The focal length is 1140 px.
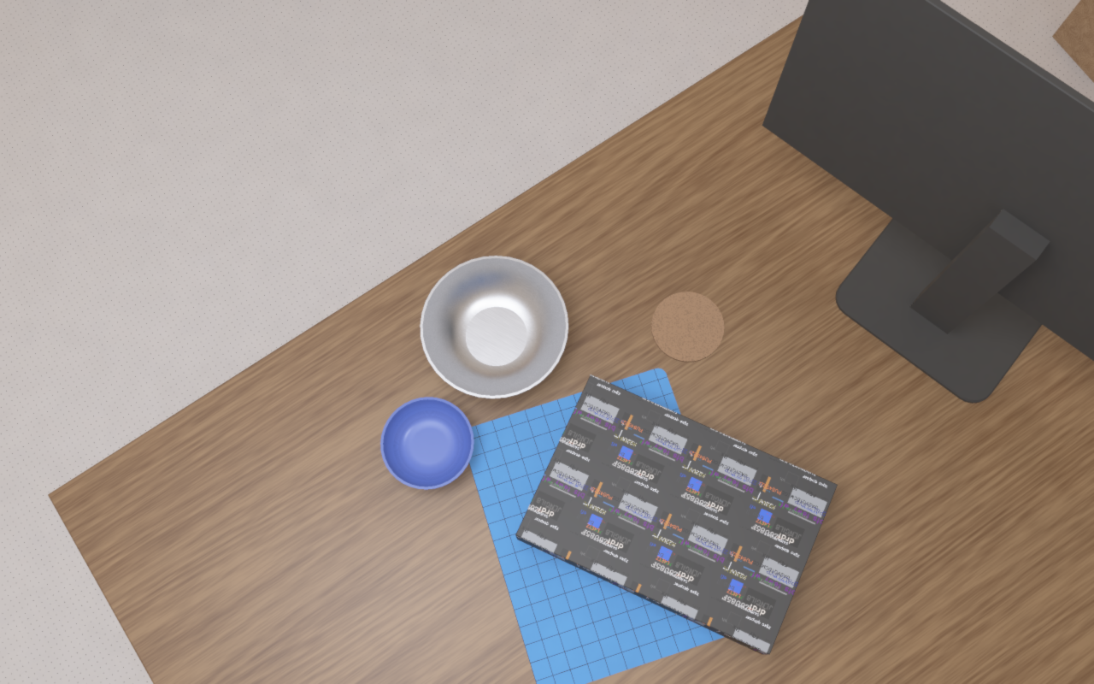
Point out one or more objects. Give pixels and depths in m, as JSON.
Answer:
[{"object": "bowl", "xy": [494, 327], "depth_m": 1.398}, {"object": "monitor", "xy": [949, 180], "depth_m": 1.161}]

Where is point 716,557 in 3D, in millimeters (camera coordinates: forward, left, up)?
(1269, -189, -240)

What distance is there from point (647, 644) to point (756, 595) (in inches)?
5.50

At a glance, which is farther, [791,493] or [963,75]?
[791,493]

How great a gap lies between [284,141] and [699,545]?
59.72 inches

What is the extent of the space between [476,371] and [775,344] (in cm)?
36.7

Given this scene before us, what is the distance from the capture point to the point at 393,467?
1336mm

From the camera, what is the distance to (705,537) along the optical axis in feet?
4.183

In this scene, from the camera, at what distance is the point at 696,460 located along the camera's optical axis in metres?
1.298

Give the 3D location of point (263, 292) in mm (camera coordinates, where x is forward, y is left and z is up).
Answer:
(2339, 583, 101)

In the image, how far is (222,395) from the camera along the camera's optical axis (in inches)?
54.49

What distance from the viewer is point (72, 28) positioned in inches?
98.73

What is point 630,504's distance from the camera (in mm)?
1286

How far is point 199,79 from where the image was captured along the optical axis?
2.470 metres

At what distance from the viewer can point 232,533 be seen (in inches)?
52.75

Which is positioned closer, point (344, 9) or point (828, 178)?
point (828, 178)

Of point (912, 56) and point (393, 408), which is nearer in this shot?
point (912, 56)

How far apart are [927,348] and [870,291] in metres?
0.096
